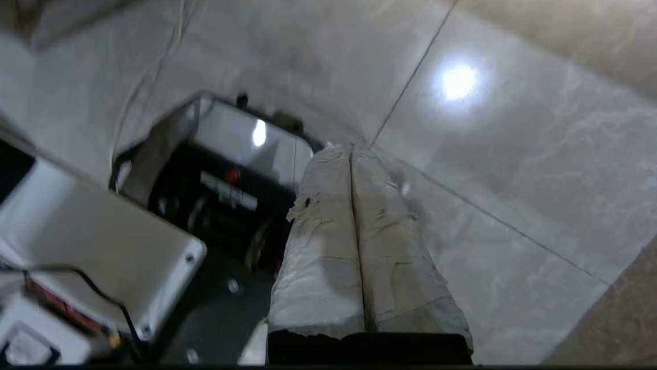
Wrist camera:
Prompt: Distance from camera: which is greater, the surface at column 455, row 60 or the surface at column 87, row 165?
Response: the surface at column 87, row 165

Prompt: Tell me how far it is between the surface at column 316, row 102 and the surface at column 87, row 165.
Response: 0.747 meters

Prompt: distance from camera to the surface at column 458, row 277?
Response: 0.839 meters

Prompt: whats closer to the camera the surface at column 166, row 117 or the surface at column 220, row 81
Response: the surface at column 166, row 117

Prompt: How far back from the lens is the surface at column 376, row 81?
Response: 0.821 meters

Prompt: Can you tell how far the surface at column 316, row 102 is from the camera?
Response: 0.867 meters

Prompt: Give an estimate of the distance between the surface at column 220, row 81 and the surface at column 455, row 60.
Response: 0.559 meters

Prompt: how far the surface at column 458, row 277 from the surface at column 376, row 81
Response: 0.473 meters

